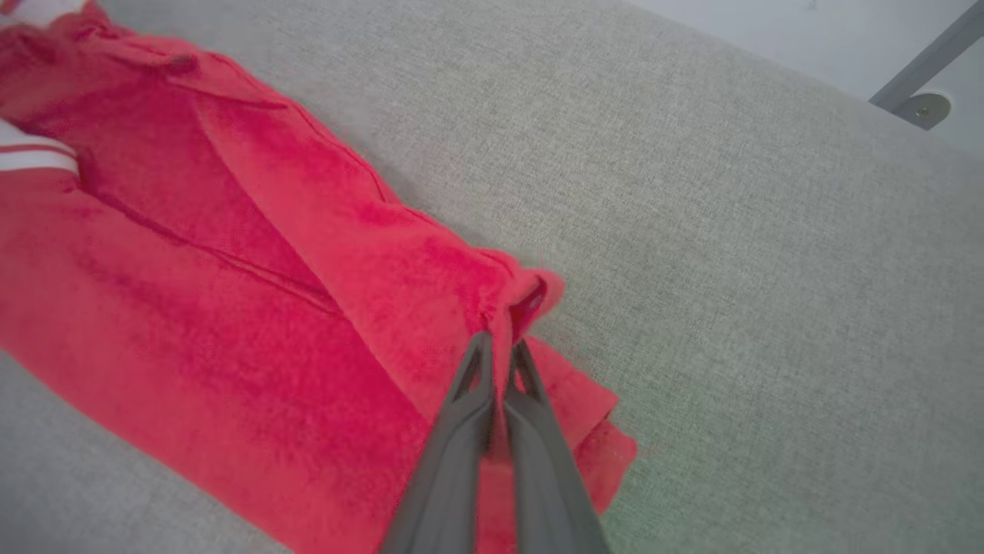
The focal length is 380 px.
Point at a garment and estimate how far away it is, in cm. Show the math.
Location: (231, 308)
Opposite edges: (107, 427), (312, 118)
Size in the image = √((312 - 107)² + (427 - 118)²) = 371 px
Physical size ≈ 15.4 cm
Distance = focal length × physical size / size in the image = 380 × 15.4 / 371 = 15.8 cm
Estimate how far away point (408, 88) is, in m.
0.20
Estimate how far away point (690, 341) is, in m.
0.17
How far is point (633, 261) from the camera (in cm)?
17.6
